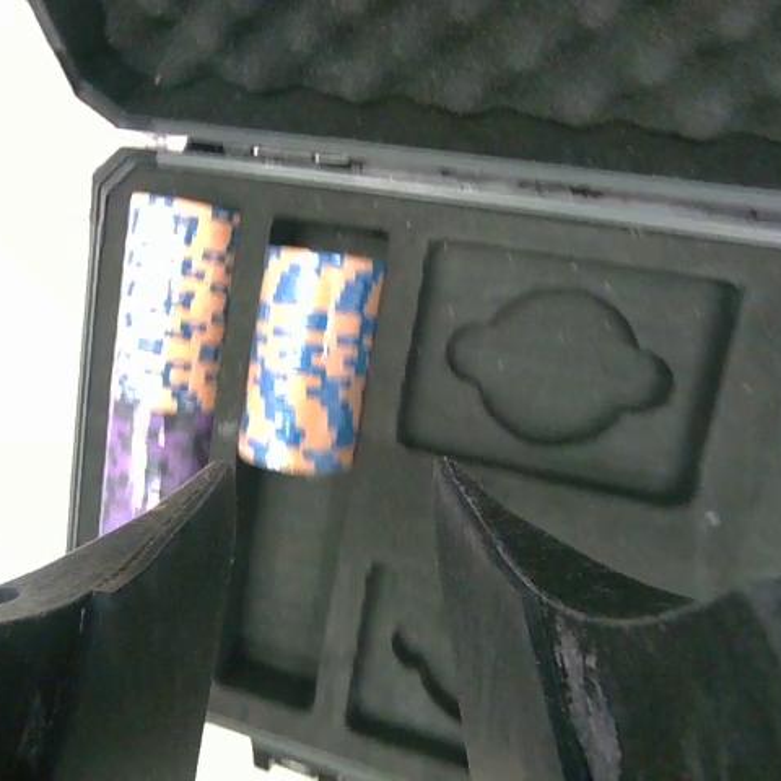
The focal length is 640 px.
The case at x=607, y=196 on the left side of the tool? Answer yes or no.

no

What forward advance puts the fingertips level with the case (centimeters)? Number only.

7.9

